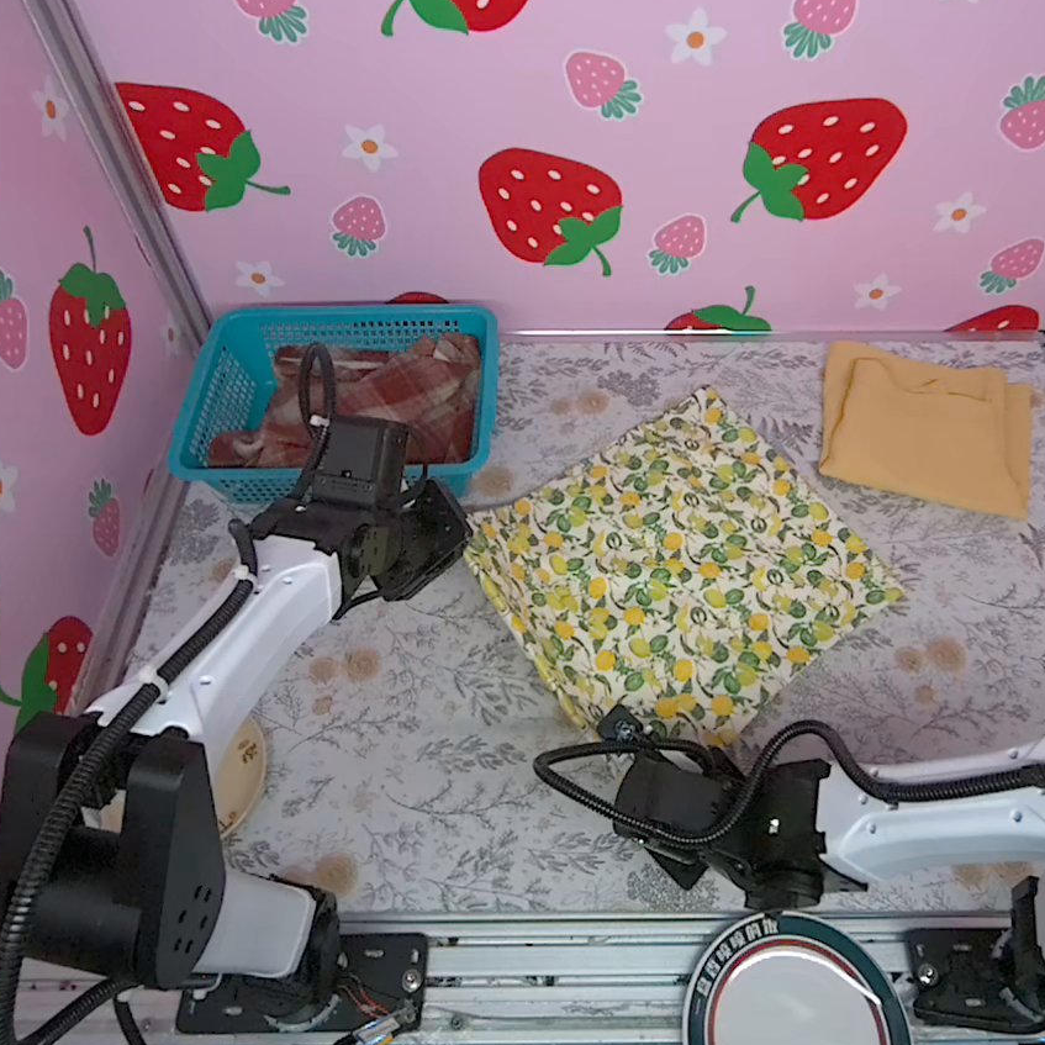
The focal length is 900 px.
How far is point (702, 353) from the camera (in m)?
1.234
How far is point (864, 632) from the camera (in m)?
0.963
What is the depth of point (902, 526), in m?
1.051
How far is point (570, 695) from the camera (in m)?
0.879
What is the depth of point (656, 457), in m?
1.094
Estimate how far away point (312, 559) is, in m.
0.591
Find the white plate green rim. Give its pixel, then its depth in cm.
(785, 982), 74.7 cm
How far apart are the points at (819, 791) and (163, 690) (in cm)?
40.6
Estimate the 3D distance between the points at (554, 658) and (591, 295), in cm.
51.7
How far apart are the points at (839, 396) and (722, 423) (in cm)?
15.7
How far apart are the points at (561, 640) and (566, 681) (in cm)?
5.0
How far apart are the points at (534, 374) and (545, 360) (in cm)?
2.7
